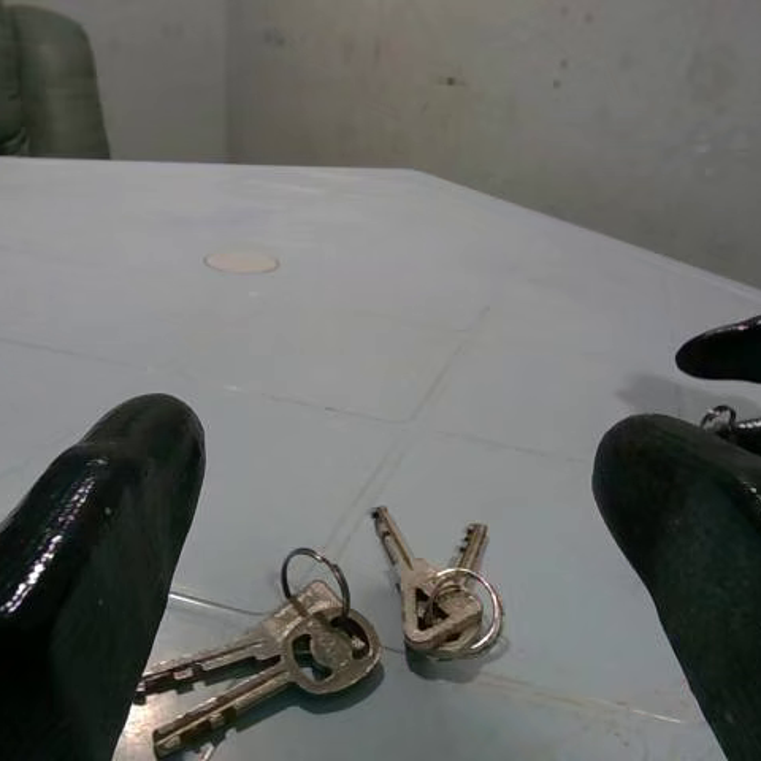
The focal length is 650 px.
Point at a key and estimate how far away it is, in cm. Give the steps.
Pixel: (341, 649)
Endpoints: (178, 717), (375, 631)
Span in pixels = sqrt((375 - 178)^2 + (717 - 631)^2) = 215 px
Physical span: about 5.0 cm
Depth = focal length * physical span / span in pixels = 650 * 5.0 / 215 = 15.1 cm
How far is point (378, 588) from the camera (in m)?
0.186
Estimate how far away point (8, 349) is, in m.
0.295
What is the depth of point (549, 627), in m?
0.180
